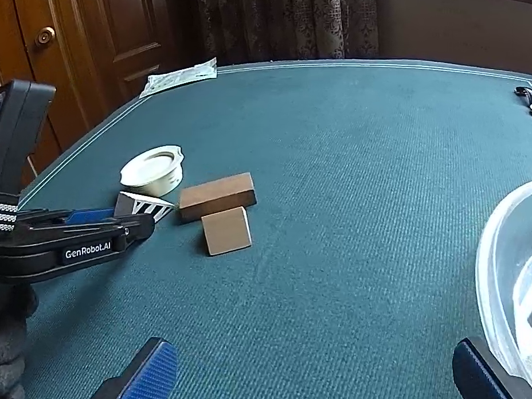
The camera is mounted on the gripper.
Width-wise, the tan cube at column 227, row 230 comes in at 1.2 inches.
From where the picture was taken, the tan cube at column 227, row 230 is about 9.1 inches away.
